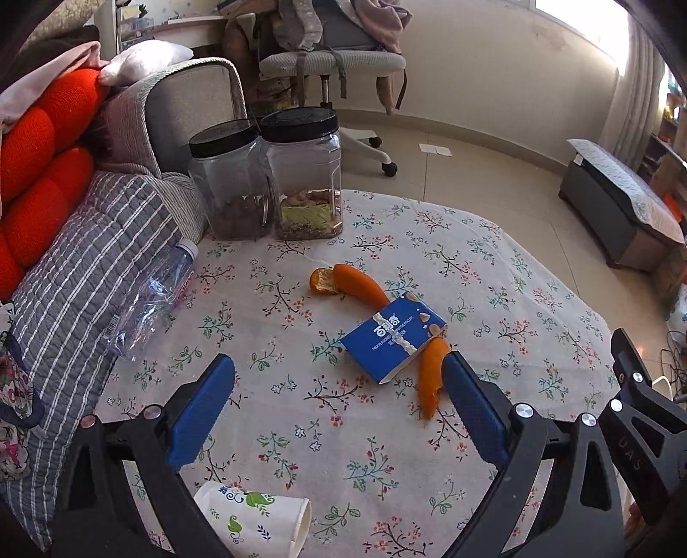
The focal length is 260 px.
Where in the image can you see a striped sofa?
(77, 258)

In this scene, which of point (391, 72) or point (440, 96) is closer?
point (391, 72)

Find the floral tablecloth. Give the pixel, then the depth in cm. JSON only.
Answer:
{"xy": [494, 275], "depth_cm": 31.2}

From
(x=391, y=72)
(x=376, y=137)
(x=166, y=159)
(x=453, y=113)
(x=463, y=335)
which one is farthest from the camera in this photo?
(x=453, y=113)

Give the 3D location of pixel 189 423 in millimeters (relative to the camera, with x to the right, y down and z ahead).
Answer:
(-50, 46, 69)

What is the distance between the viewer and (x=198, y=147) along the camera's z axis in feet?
0.844

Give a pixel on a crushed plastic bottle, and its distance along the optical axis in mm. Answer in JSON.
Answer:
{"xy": [150, 301], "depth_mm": 250}

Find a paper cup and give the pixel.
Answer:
[253, 526]

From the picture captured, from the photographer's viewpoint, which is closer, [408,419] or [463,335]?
[408,419]

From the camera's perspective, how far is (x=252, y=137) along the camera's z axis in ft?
0.912

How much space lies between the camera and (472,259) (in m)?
0.329

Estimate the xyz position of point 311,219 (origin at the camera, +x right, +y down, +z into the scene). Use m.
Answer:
(-0.035, -0.086, 0.344)

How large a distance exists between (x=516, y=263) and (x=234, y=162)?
1.385 feet

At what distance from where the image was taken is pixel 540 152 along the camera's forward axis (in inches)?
46.93

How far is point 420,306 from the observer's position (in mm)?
262

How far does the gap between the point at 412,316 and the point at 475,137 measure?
1.633 metres

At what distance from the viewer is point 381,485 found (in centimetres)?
17.1

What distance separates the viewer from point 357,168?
1038 millimetres

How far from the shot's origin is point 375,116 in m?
1.434

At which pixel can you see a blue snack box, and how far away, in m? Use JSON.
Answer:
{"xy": [394, 338], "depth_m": 0.241}

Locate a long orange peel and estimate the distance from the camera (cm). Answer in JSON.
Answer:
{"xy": [361, 286], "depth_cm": 27.9}

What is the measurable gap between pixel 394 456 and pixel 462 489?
0.074 meters

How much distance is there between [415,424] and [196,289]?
295mm
